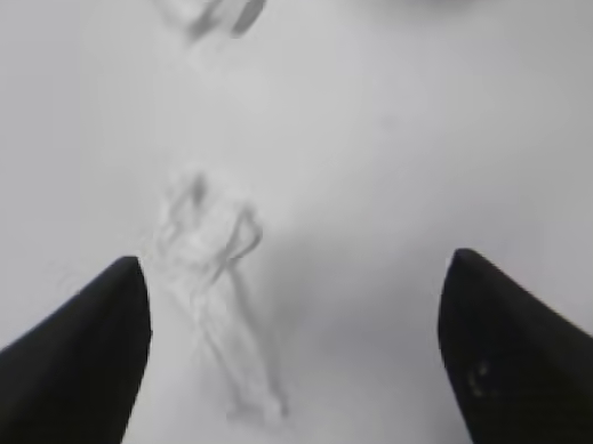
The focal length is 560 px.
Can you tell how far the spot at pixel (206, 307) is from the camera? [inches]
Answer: 9.8 inches
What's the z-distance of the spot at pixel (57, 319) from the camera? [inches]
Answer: 3.7 inches
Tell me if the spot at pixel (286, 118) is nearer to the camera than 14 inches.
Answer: yes
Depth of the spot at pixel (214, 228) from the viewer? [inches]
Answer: 9.6 inches
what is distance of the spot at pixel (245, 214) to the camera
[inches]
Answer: 9.6 inches
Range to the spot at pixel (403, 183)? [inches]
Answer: 9.2 inches
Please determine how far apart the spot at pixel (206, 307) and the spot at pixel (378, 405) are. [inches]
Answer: 3.4 inches
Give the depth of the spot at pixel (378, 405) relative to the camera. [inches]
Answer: 9.8 inches
